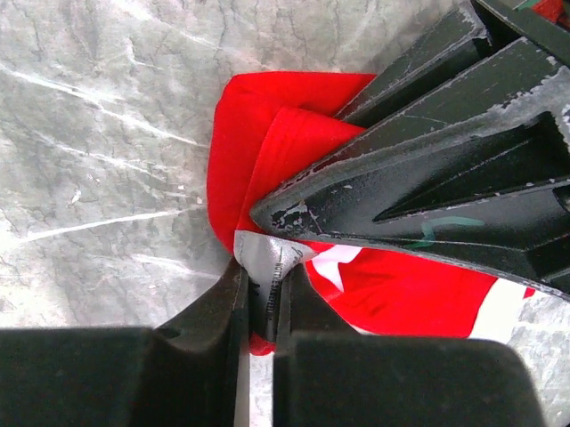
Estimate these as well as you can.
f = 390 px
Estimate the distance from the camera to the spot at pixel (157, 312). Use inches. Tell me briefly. Close to 6.2 inches.
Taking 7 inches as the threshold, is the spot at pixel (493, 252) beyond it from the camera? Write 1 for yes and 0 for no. 0
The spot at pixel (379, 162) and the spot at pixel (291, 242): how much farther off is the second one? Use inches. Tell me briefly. About 1.0 inches.
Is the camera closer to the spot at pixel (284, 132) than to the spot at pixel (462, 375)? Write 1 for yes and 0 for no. 0
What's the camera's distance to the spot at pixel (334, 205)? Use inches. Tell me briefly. About 4.3 inches.
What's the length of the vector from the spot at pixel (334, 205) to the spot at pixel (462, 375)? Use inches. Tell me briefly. I get 3.2 inches.
